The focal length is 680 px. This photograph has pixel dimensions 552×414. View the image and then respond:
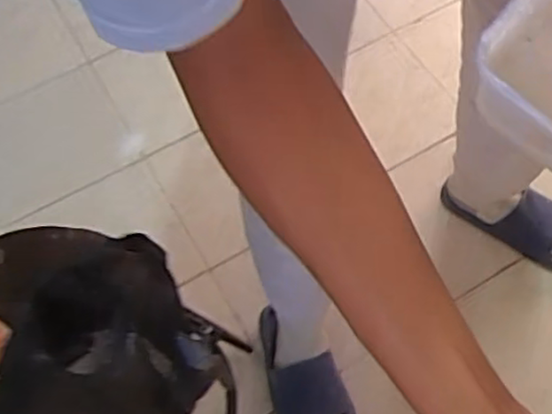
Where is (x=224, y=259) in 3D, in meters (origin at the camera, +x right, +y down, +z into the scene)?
(-0.088, 0.101, 1.312)

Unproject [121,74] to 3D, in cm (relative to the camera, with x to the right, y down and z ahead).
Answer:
(-32.7, -28.9, 163.0)

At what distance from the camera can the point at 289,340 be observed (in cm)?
111.3

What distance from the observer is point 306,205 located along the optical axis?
363 mm

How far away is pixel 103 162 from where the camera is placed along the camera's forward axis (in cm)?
152.1

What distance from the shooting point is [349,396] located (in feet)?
3.62

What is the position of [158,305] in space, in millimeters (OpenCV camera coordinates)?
(-99, 88, 623)

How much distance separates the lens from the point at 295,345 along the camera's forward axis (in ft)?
3.64

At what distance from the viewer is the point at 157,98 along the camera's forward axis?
168.6 centimetres

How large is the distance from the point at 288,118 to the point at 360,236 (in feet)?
0.24

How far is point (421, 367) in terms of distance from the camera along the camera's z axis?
34.0 cm

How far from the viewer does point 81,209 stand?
1.40 meters

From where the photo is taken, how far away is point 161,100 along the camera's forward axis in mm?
1686

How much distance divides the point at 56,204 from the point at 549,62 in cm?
110.3

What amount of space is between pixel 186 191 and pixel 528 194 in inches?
26.24
